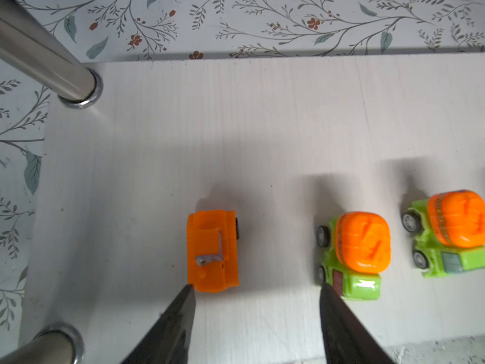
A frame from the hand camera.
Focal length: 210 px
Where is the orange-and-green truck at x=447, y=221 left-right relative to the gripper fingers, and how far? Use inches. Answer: right: 4.3in
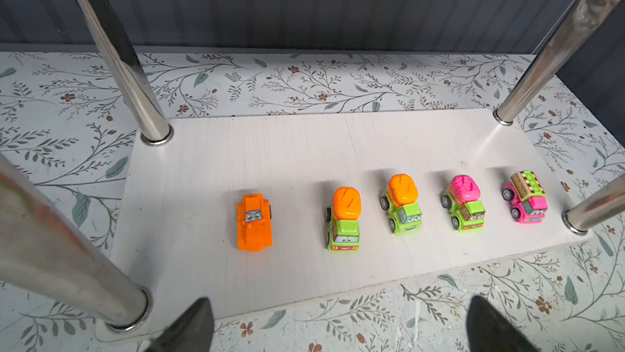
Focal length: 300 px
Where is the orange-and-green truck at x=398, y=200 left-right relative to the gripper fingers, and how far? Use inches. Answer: right: 2.4in
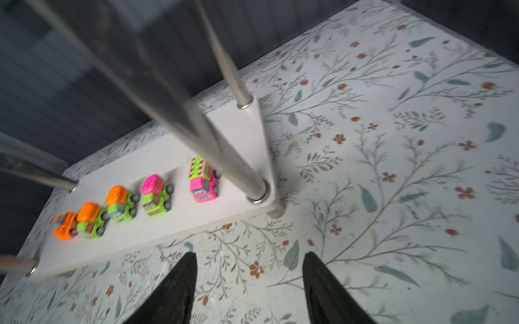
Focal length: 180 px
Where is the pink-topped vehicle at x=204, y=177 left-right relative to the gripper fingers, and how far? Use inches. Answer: left: 2.1in
